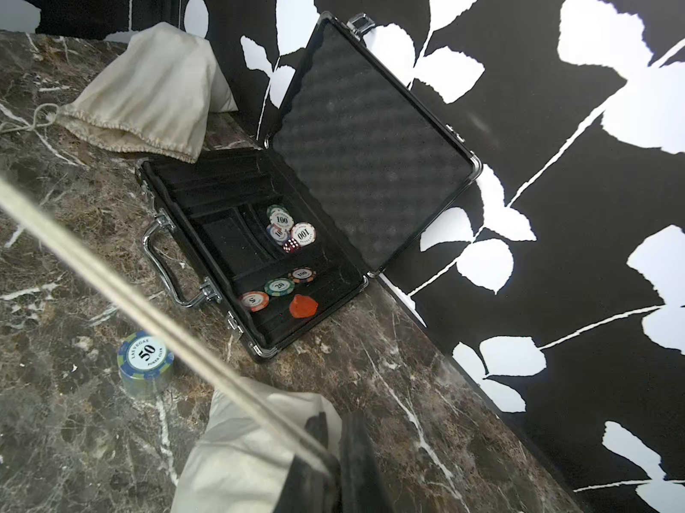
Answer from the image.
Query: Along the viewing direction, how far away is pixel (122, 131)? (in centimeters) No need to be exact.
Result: I'd estimate 40 cm.
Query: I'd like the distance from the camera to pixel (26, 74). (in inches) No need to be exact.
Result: I'd estimate 15 in.
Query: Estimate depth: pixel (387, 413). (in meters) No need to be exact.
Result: Approximately 0.38 m.
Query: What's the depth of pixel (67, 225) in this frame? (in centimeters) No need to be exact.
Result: I'd say 31 cm.
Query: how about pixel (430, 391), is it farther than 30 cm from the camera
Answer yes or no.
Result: Yes
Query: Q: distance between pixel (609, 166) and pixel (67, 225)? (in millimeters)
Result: Around 600 mm, point to point.
